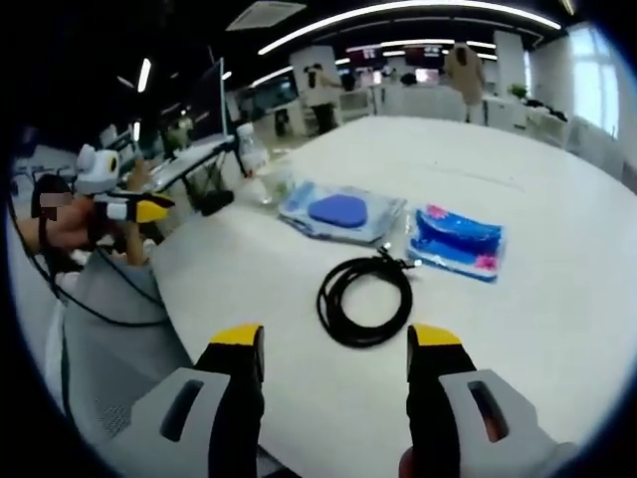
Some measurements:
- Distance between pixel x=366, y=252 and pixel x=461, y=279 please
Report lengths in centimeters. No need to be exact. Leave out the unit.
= 13
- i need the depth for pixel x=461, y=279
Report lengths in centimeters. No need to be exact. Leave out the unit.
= 21
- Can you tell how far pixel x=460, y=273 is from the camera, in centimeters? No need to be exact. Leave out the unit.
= 22
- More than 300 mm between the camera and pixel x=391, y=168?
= Yep
